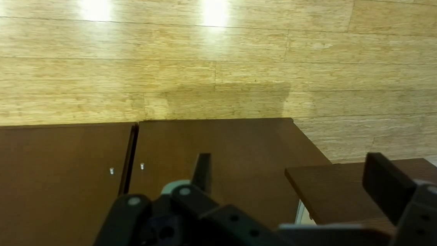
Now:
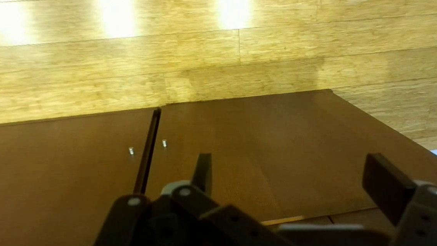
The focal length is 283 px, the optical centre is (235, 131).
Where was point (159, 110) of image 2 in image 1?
[137, 125]
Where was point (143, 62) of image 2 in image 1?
[126, 82]
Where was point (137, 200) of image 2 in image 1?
on the gripper
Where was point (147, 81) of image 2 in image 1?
[128, 98]
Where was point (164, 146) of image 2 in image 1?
[142, 165]
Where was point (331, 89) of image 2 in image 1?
[292, 118]
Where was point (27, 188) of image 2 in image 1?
[16, 203]
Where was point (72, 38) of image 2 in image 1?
[59, 55]
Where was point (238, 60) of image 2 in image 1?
[213, 87]
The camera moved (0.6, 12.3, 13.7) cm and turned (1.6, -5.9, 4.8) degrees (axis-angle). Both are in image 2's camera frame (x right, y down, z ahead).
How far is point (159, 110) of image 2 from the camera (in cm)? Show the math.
Same point in image 1: (137, 125)
Lens distortion: small
Corrected for the turn = (137, 125) rotated by (-1.6, 5.9, -4.8) degrees = (169, 140)
Parallax in y = 140 - 110 = 30 px
Pixels from centre = 140 - 131 = 9 px
Depth = (focal length × move down - pixels from centre × move ahead) / parallax = (283 × 12.3 - 9 × 13.7) / 30 = (3480.9 - 123.3) / 30 = 3357.6 / 30 = 111.9 cm
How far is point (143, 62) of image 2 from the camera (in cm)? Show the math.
Same point in image 1: (126, 82)
Lens distortion: small
Corrected for the turn = (126, 82) rotated by (-1.6, 5.9, -4.8) degrees = (155, 99)
Parallax in y = 99 - 62 = 37 px
Pixels from centre = 99 - 131 = -32 px
Depth = (focal length × move down - pixels from centre × move ahead) / parallax = (283 × 12.3 - (-32) × 13.7) / 37 = (3480.9 - (-438.4)) / 37 = 3919.3 / 37 = 105.9 cm
